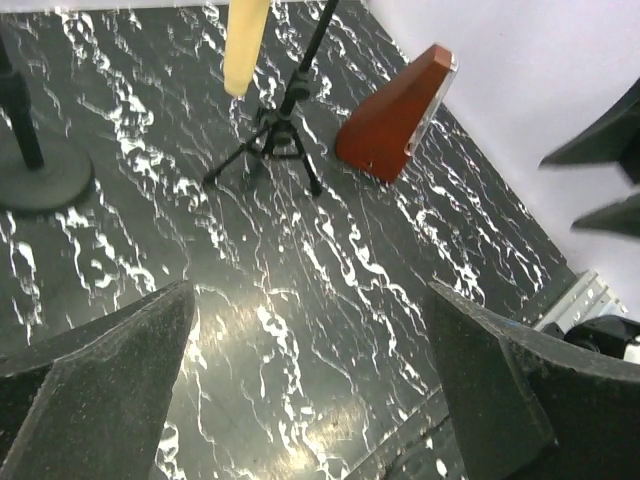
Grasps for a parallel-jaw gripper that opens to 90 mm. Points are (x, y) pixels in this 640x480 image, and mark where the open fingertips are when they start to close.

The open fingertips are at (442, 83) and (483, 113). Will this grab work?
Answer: No

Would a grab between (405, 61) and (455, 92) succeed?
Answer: Yes

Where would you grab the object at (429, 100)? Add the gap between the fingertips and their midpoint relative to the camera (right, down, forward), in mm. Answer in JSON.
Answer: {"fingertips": [[402, 64], [455, 86]], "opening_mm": 84, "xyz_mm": [152, -217, 505]}

